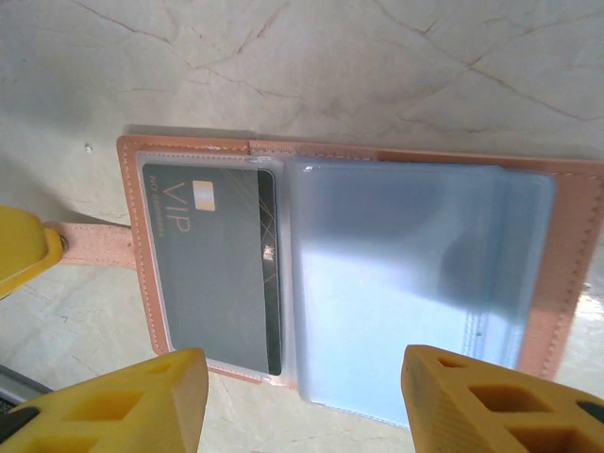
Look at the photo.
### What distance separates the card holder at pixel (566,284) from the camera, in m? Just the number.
0.106

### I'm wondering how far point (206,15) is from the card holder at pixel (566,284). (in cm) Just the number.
13.7

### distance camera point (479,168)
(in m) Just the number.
0.096

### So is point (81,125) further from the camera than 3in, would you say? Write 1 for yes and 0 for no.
1

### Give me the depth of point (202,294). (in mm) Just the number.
151

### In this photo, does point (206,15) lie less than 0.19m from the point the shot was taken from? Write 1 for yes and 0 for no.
1

